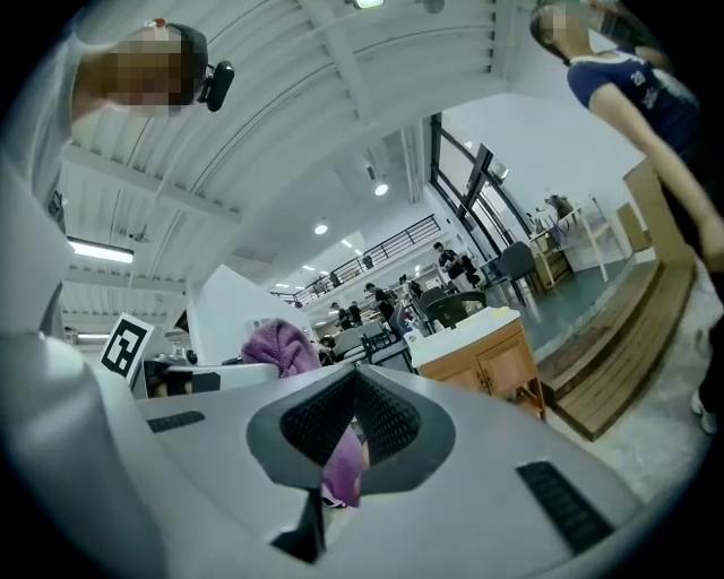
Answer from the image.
1. what depth is the cabinet at pixel column 488, row 363 at
Tell me briefly.
2.3 feet, roughly.
2. what depth is the surface at column 377, row 234 at
Tell me briefly.
21.1 feet, roughly.
3. what depth is the surface at column 320, row 182 at
Tell me briefly.
13.5 feet, roughly.
4. what depth is the surface at column 242, row 201 at
Tell me briefly.
5.4 feet, roughly.
5. what depth is the surface at column 473, row 300 at
Tell me briefly.
4.0 feet, roughly.
